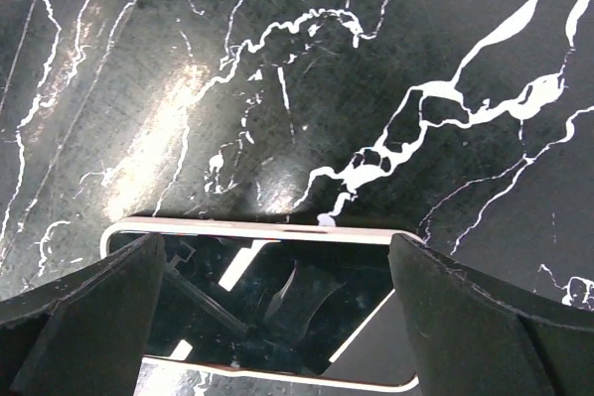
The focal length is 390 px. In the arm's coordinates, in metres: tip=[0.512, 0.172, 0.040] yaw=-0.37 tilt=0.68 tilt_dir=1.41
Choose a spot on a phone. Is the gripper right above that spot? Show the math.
Phone: pixel (283, 302)
Going straight down, the gripper lands at: (282, 226)
Gap right in the image ≈ 0.000 m
Gap up in the image ≈ -0.036 m
Image right, in the arm's axes = (cos(yaw), sin(yaw)) = (cos(-0.37), sin(-0.37)) = (0.932, -0.362)
Image up, in the arm's axes = (-sin(yaw), cos(yaw)) = (0.362, 0.932)
Move = gap right × image right + gap up × image up = 0.000 × (0.932, -0.362) + (-0.036) × (0.362, 0.932) = (-0.013, -0.034) m
Target = tip + move = (0.512, 0.172) + (-0.013, -0.034) = (0.499, 0.138) m
Distance to move = √((-0.013)² + (-0.034)²) = 0.036 m
Lined up (within 0.02 m)? 0.036 ≥ 0.02, so no
